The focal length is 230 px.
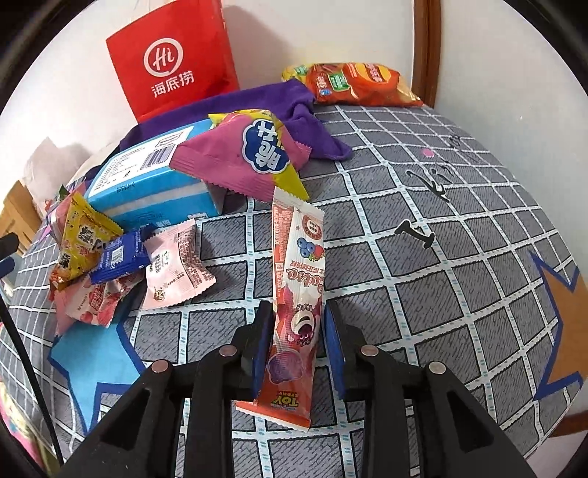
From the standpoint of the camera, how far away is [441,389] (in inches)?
2.02

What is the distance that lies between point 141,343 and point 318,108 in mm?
360

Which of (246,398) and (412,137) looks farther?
(412,137)

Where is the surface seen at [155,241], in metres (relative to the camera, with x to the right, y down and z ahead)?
(-0.115, -0.007, 0.156)

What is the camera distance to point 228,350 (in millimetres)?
76

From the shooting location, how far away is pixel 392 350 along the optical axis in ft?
0.334

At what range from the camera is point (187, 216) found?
173mm

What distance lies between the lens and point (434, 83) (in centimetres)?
39.4

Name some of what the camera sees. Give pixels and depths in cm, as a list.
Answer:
- checked cloth (441,257): 13.2 cm
- long stick pack (296,294): 10.2 cm

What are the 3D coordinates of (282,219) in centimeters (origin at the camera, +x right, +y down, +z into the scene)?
(-0.8, -1.5, 11.1)

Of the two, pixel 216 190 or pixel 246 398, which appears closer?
pixel 246 398

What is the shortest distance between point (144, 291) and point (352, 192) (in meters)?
0.181

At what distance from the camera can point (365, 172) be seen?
19.3 cm

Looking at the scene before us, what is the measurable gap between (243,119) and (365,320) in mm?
138

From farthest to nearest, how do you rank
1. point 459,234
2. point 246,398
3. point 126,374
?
point 459,234 > point 126,374 > point 246,398

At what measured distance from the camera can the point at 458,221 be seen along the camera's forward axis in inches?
5.91

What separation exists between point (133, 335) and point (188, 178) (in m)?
0.118

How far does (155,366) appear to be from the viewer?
0.204 ft
